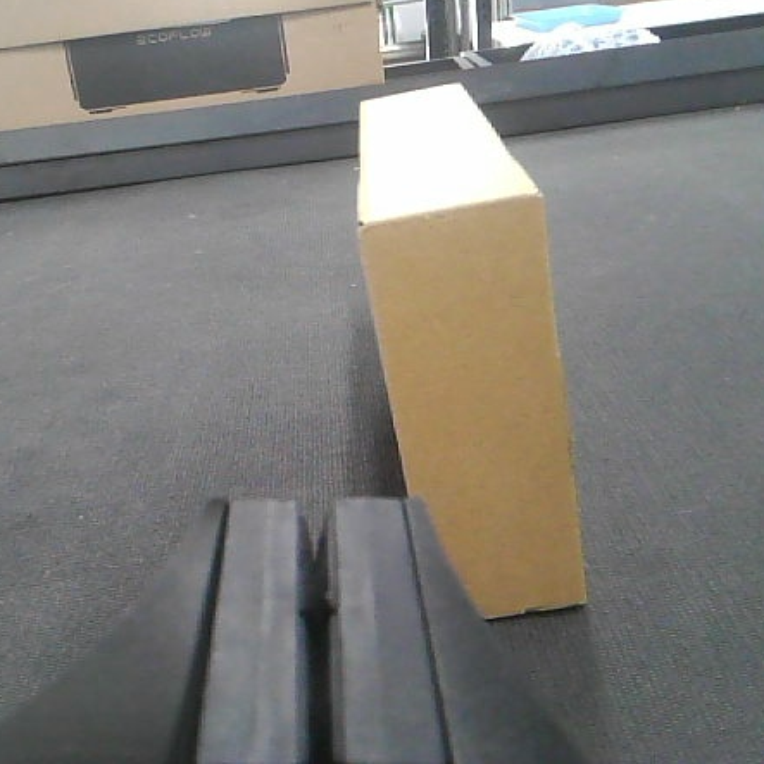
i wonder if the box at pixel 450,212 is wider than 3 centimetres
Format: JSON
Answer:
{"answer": true}
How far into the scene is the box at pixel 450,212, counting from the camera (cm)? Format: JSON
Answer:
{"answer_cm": 23.8}
